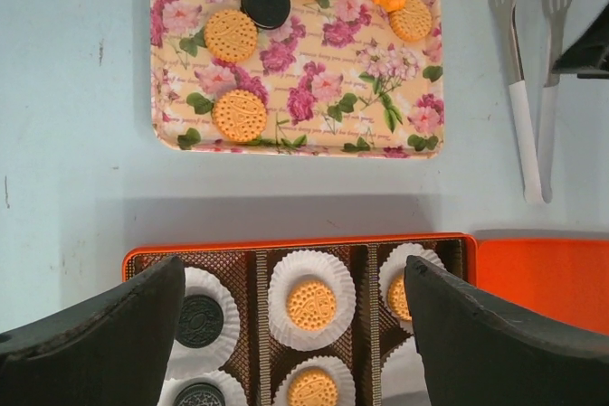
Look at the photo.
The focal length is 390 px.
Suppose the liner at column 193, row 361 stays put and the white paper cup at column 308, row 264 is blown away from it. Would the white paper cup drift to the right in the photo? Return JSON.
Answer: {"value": "yes"}
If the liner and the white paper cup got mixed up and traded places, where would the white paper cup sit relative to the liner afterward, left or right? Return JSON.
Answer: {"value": "left"}
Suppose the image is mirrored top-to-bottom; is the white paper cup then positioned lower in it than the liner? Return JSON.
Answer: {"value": "yes"}
